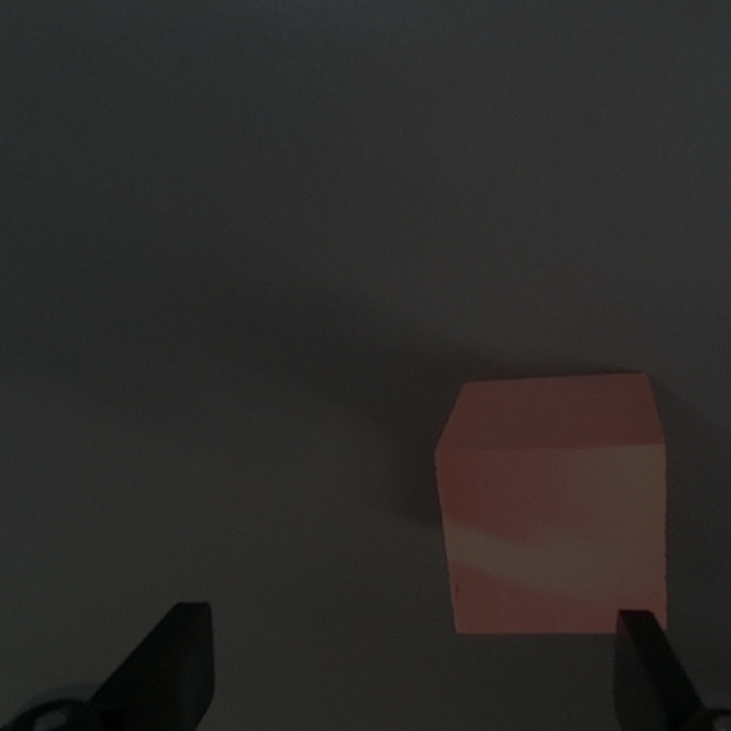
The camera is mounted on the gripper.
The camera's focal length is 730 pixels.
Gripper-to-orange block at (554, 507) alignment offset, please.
right by 36 mm / up by 23 mm

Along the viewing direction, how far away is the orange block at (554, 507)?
~196 mm

